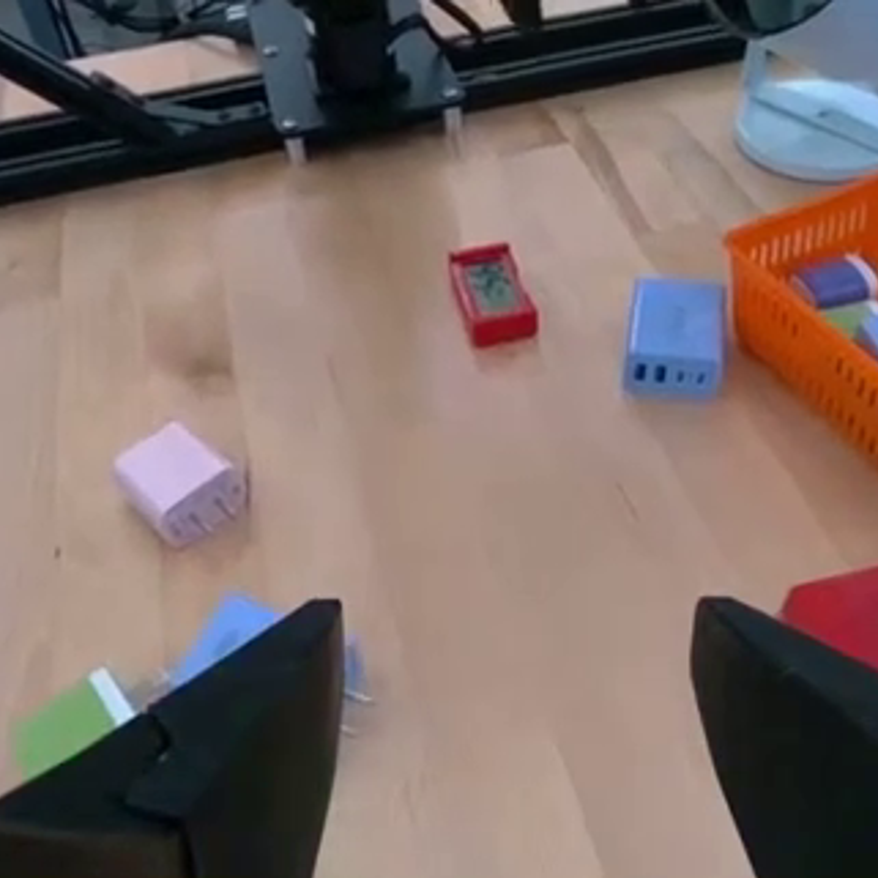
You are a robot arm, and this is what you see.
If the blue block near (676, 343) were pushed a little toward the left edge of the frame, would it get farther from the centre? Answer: No.
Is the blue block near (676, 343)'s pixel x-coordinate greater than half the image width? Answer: Yes.
